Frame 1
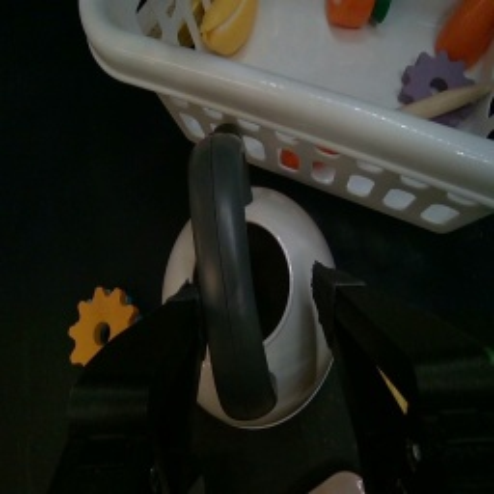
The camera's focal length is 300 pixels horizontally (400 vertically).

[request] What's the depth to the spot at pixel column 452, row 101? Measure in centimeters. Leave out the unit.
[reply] 22
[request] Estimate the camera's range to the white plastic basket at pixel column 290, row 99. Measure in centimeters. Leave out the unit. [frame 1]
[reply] 13
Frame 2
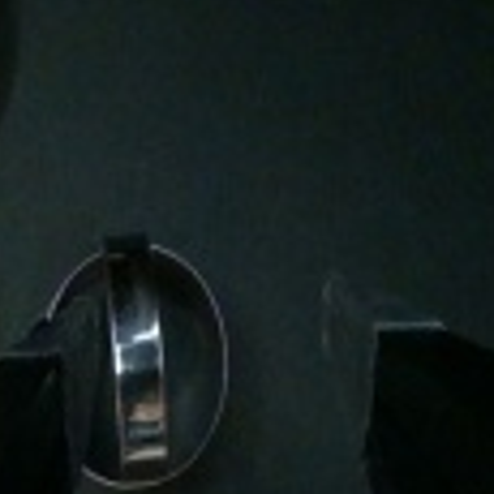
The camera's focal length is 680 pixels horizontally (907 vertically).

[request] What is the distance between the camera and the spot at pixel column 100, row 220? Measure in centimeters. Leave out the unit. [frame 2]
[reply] 30
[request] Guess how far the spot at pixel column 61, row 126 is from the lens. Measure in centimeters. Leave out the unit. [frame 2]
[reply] 30
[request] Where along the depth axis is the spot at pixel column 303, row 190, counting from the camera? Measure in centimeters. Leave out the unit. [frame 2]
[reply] 32
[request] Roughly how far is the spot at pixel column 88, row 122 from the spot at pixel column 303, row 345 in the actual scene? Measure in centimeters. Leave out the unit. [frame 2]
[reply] 12
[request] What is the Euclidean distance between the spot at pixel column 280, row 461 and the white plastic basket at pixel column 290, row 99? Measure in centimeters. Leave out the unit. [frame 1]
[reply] 16
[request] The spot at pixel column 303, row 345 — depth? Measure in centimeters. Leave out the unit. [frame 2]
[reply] 30
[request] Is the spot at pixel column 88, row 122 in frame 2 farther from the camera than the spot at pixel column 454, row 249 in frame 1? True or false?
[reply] true
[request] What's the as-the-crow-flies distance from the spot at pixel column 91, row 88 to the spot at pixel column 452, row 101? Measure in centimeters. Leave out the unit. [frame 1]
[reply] 32
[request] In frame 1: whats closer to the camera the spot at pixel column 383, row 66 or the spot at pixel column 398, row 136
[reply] spot at pixel column 398, row 136
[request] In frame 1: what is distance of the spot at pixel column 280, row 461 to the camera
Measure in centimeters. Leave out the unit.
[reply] 19
